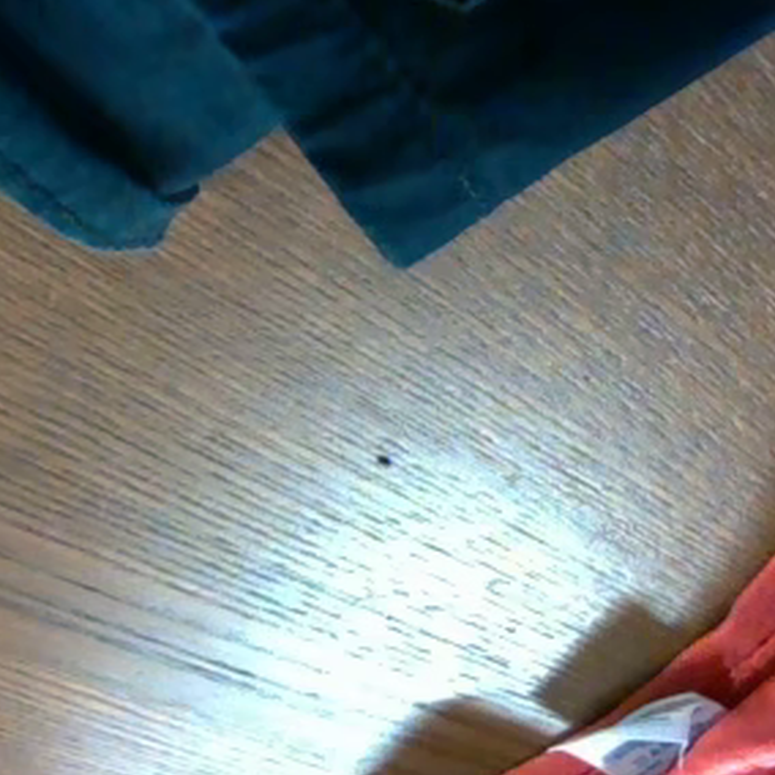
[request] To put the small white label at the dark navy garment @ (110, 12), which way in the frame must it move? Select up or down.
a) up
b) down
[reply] a
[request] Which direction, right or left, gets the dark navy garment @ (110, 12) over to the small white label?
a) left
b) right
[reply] b
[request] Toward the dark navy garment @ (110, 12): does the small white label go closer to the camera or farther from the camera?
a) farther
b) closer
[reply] b
